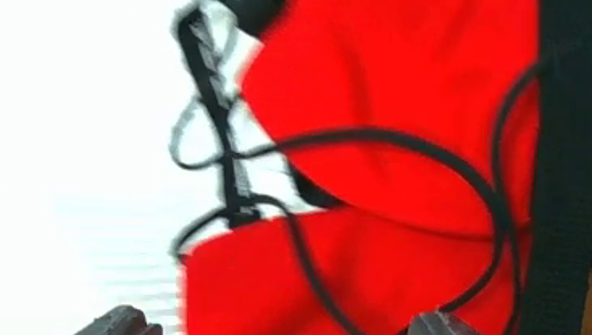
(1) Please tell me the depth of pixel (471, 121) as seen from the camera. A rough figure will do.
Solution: Close to 241 mm.
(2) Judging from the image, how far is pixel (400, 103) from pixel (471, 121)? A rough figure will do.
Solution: 30 mm
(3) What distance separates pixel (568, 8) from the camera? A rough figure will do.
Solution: Roughly 220 mm.
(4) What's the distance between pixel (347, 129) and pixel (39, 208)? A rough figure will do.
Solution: Around 281 mm.
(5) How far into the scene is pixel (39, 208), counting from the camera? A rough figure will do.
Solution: Around 468 mm.
